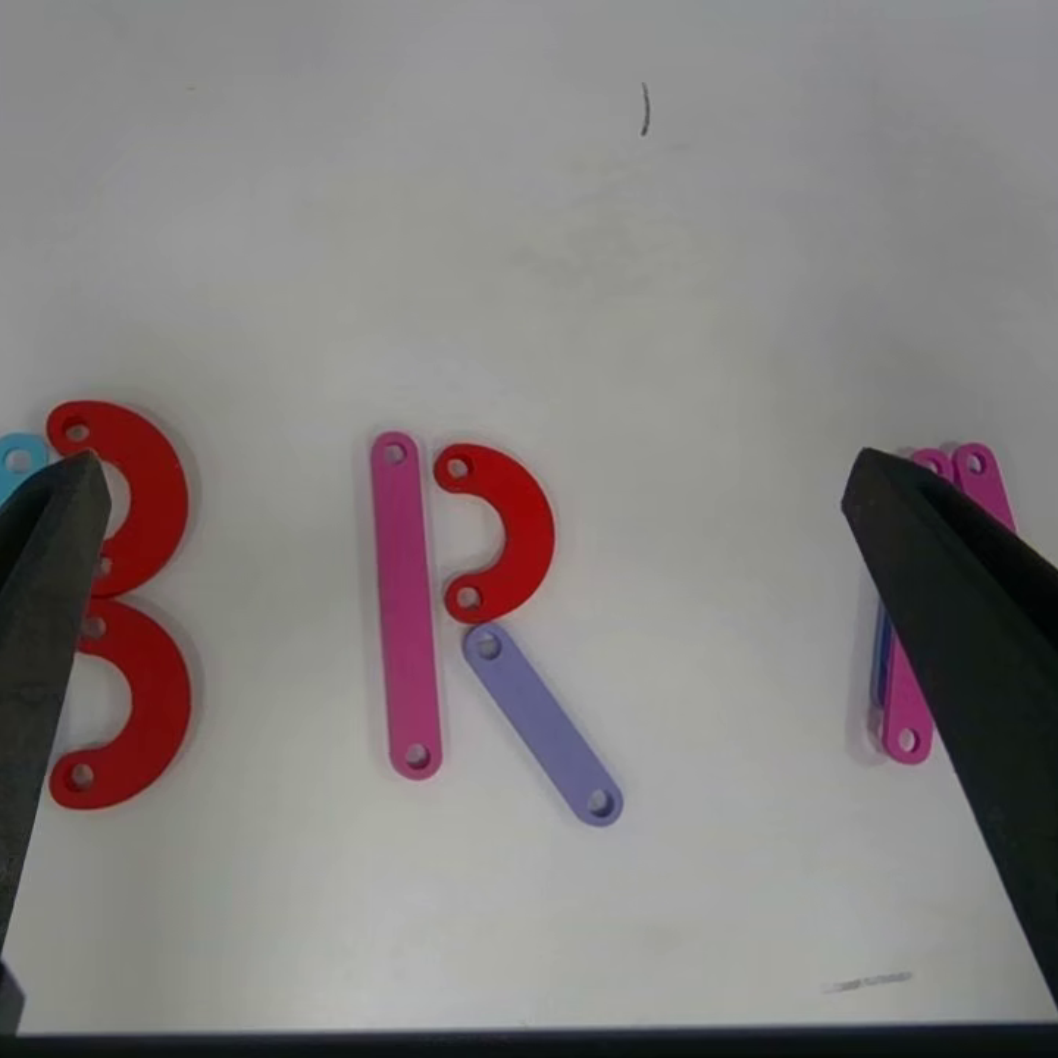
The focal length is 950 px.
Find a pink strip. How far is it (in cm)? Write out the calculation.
Location: (410, 673)
Opposite edges: (394, 432), (417, 779)
Apparent span = sqrt((417 - 394)**2 + (779 - 432)**2) = 348 px
Actual span ~ 13.0 cm
Distance = focal length * actual span / apparent span = 950 * 13.0 / 348 = 35.5 cm
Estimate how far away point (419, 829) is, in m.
0.34
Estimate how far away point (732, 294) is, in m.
0.41
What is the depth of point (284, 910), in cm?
32.9
